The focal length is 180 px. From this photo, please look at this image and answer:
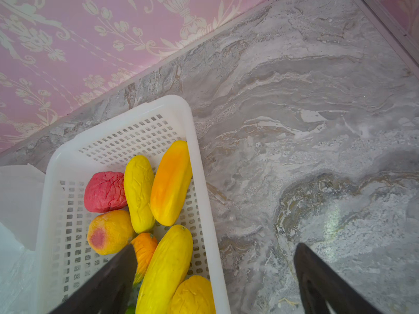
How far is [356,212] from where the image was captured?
0.733 feet

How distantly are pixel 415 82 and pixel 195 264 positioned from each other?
1.295 feet

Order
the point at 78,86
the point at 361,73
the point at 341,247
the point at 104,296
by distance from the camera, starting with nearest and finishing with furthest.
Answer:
the point at 104,296, the point at 341,247, the point at 361,73, the point at 78,86

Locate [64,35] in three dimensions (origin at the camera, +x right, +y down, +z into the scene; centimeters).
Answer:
(-28.0, -22.1, 34.4)

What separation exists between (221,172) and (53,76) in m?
0.444

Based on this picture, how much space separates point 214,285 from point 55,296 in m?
0.241

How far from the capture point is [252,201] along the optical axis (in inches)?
10.69

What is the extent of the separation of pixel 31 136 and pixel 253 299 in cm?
69.8

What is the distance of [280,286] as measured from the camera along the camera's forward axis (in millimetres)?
234

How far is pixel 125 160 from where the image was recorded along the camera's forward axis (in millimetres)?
335

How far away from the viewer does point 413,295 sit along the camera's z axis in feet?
0.622

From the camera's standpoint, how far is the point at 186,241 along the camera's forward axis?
0.832 ft

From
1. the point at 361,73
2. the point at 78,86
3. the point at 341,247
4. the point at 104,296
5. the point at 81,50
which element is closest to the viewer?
the point at 104,296

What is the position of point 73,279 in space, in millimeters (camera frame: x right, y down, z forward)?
(-203, 173, 273)

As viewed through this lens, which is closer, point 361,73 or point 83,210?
point 361,73

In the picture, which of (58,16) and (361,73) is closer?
(361,73)

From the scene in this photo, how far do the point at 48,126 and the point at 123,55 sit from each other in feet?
1.058

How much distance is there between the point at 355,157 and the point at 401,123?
0.070 metres

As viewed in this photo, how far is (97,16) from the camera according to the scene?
12.95 inches

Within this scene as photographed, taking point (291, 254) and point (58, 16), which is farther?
point (58, 16)

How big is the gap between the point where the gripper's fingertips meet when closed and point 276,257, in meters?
0.192

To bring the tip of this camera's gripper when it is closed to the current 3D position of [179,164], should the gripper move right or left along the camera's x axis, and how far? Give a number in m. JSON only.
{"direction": "left", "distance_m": 0.047}

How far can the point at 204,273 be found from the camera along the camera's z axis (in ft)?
0.876

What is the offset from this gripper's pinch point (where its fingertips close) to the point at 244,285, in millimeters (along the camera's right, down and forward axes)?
(48, 121, 154)

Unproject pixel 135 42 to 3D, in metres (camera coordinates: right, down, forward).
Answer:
(-0.162, -0.236, 0.386)

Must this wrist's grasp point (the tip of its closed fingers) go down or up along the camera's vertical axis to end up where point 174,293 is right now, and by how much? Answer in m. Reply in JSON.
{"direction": "down", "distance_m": 0.114}

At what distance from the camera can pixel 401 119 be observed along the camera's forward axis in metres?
0.228
